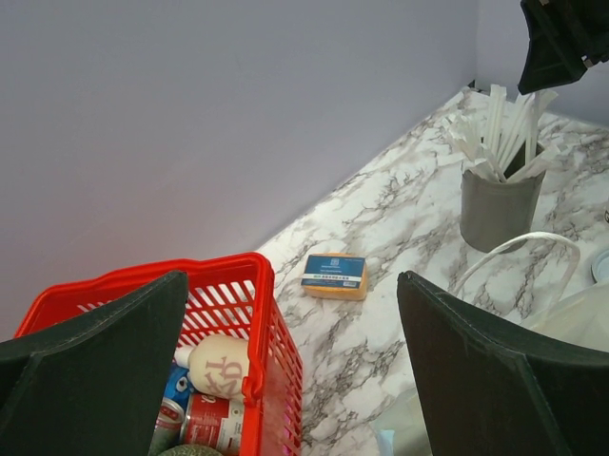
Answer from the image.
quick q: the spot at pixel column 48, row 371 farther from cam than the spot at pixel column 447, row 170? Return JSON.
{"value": false}
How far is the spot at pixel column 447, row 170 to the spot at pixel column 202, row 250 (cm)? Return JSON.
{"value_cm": 49.6}
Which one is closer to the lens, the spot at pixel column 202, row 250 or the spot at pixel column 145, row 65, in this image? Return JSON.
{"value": "spot at pixel column 145, row 65"}
